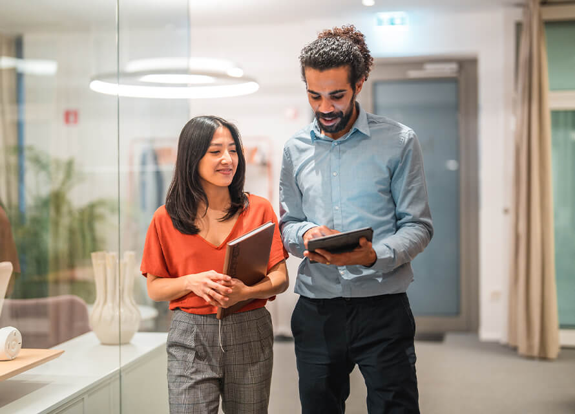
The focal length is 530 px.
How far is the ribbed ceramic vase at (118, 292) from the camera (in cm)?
226.8
